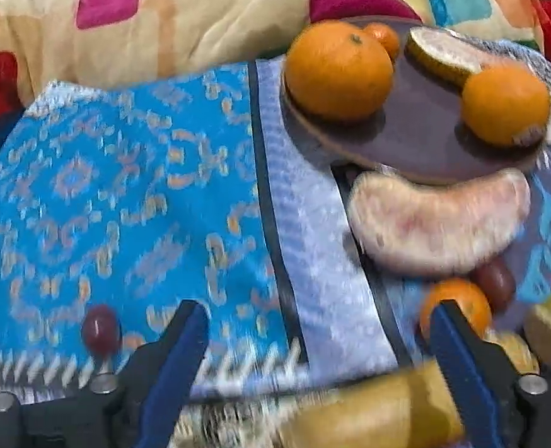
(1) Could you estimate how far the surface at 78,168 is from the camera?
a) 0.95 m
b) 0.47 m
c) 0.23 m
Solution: c
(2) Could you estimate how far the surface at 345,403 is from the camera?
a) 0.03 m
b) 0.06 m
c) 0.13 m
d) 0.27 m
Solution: c
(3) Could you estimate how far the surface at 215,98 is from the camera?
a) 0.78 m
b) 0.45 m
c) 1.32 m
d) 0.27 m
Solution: d
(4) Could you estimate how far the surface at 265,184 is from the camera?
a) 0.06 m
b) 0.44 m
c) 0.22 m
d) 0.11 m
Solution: c
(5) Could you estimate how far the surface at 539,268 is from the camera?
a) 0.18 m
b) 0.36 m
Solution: a
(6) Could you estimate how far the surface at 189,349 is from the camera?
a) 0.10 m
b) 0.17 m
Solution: a
